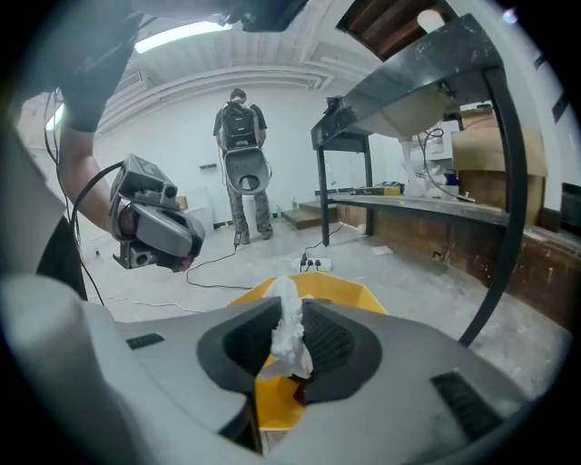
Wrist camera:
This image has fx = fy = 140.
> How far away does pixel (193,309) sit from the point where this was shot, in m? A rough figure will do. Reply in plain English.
0.50m.
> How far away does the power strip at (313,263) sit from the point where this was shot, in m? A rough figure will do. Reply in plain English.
0.73m.
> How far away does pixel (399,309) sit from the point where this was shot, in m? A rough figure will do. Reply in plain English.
0.37m.
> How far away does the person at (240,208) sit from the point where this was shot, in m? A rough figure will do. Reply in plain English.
1.20m.
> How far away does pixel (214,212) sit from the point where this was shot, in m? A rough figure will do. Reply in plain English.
2.16m.
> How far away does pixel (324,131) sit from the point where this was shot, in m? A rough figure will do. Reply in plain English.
0.65m.
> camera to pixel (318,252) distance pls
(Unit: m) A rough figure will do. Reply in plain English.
Depth: 0.93m.
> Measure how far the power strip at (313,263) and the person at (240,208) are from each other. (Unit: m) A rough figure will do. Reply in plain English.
It's about 0.83m.
